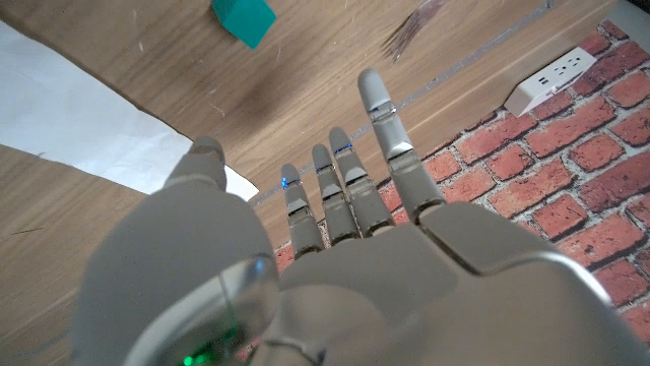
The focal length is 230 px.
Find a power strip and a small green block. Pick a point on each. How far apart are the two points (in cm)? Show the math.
Power strip: at (554, 75), depth ≈ 47.2 cm
Small green block: at (244, 18), depth ≈ 14.3 cm
Gap in the image plane ≈ 54.9 cm
Depth gap = 47.2 - 14.3 = 32.9 cm
Distance = √(gap in the image plane² + depth gap²) = √(54.9² + 32.9²) = 64.0 cm
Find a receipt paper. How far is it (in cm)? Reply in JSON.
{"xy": [82, 112], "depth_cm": 16.1}
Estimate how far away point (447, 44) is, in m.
0.287
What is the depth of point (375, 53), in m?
0.245
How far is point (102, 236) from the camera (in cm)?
27.3
